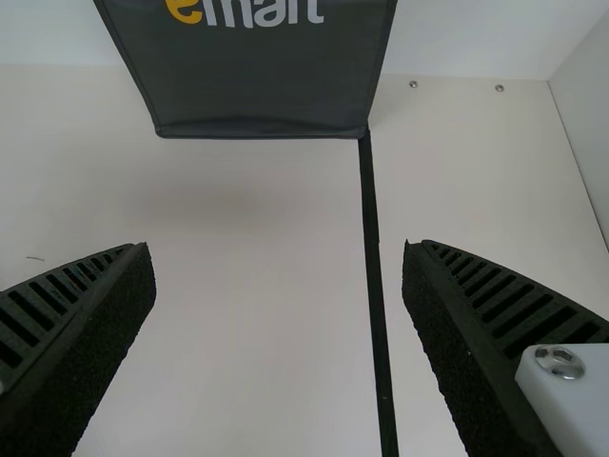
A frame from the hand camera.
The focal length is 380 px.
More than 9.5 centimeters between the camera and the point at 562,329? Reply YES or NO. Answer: NO
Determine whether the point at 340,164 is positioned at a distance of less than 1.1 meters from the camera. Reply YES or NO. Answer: YES
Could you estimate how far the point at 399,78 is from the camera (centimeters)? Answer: 59.8
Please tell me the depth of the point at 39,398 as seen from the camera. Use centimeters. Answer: 6.3
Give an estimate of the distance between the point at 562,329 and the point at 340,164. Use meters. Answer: 0.461
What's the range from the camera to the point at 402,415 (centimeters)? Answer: 39.1
